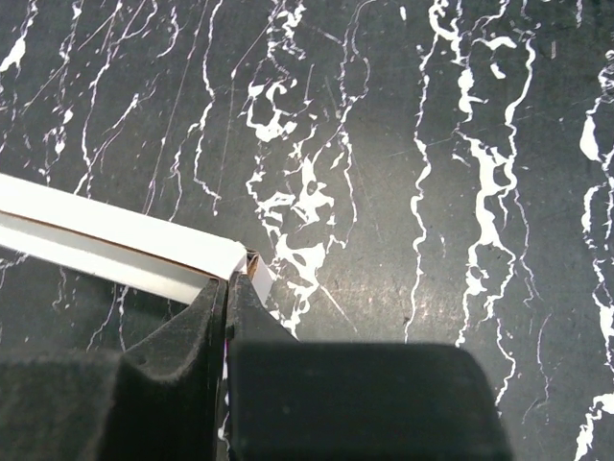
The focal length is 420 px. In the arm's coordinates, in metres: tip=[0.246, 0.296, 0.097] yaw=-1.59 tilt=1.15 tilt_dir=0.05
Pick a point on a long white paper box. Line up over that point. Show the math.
Long white paper box: pixel (136, 250)
Spot straight below the gripper: (255, 307)
Gap right in the picture ≈ -0.032 m
Gap up in the picture ≈ 0.011 m
Picture right, in the arm's axes = (cos(yaw), sin(yaw)) = (cos(-1.59), sin(-1.59)) = (-0.019, -1.000)
Picture up, in the arm's axes = (-sin(yaw), cos(yaw)) = (1.000, -0.019)
Move = gap right × picture right + gap up × picture up = -0.032 × (-0.019, -1.000) + 0.011 × (1.000, -0.019) = (0.012, 0.032) m
New position = tip + move = (0.246, 0.296) + (0.012, 0.032) = (0.258, 0.328) m
Length of the move = √(0.012² + 0.032²) = 0.034 m
Lined up before moving (within 0.02 m)? 0.034 ≥ 0.02, so no
